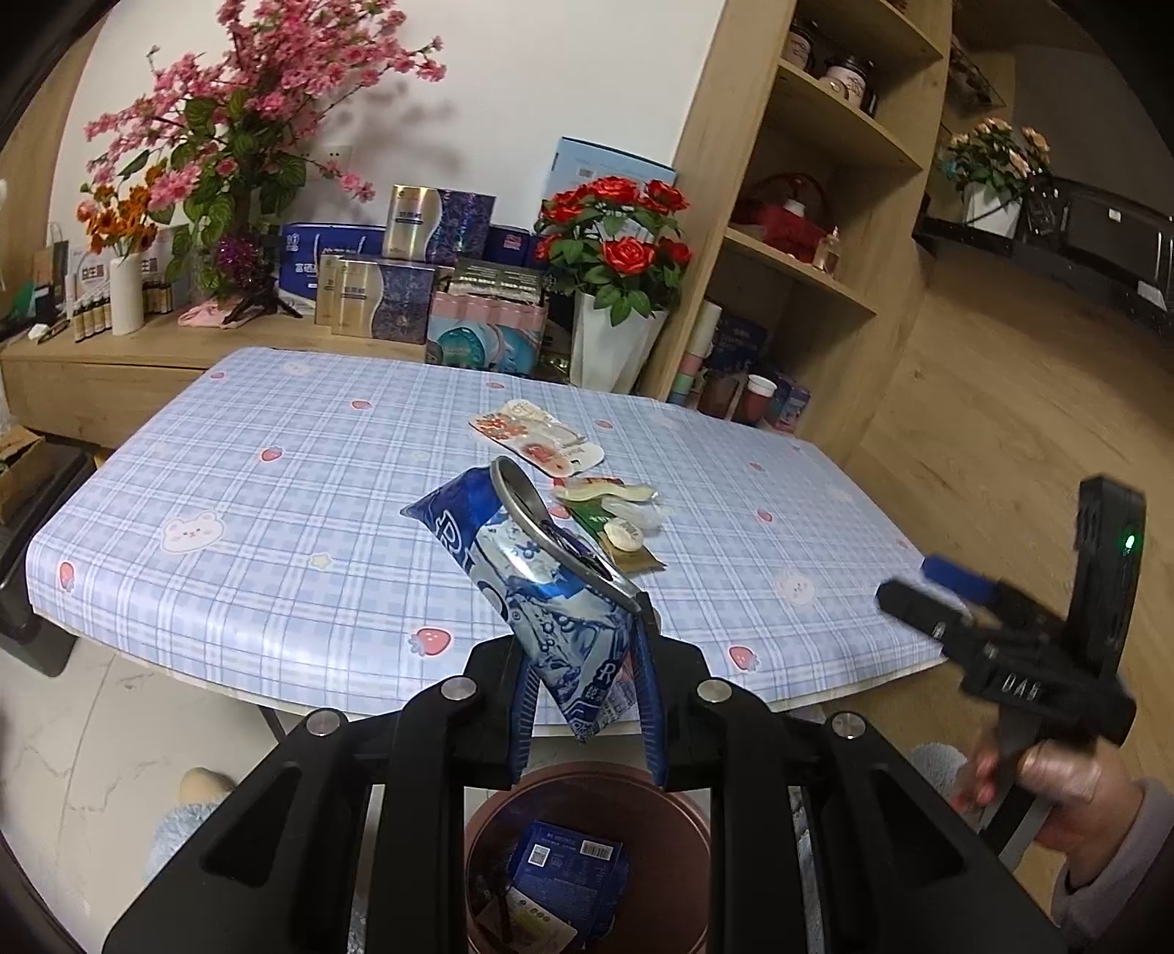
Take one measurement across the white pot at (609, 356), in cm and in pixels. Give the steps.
Actual size ≈ 14.0 cm
Edge pixels: (573, 338), (647, 355)
Apparent size = sqrt((647 - 573)^2 + (355 - 338)^2) = 76 px
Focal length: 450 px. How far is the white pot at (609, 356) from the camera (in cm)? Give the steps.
Depth = focal length * actual size / apparent size = 450 * 14.0 / 76 = 82.9 cm
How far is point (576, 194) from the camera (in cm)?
66.6
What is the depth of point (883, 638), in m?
0.419
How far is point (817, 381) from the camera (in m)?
0.955
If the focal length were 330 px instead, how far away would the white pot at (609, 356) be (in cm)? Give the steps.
Depth = focal length * actual size / apparent size = 330 * 14.0 / 76 = 60.8 cm
